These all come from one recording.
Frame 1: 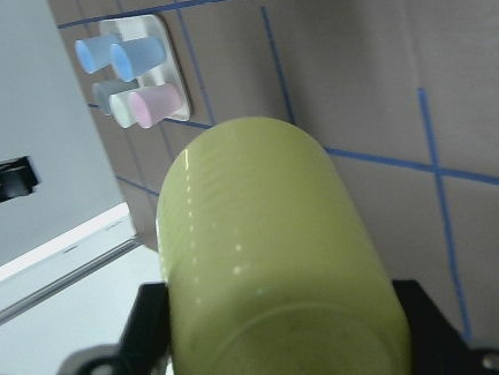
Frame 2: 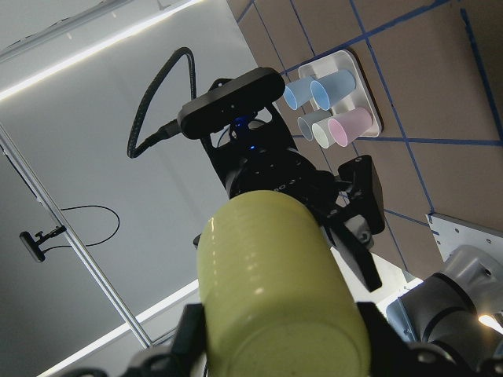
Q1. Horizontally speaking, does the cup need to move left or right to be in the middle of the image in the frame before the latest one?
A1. Right

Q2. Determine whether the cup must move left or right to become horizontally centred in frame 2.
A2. Left

